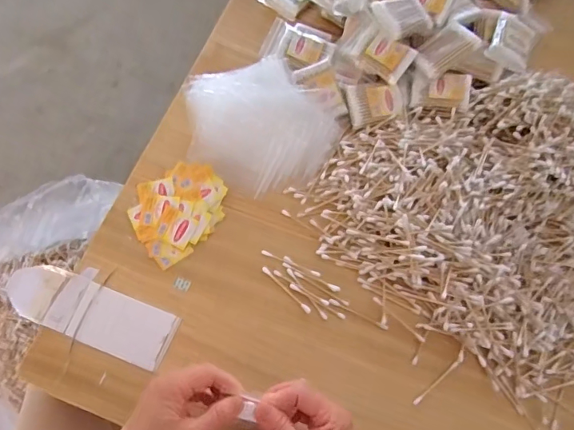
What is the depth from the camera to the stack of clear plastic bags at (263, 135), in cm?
58.4
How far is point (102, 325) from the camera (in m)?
0.499
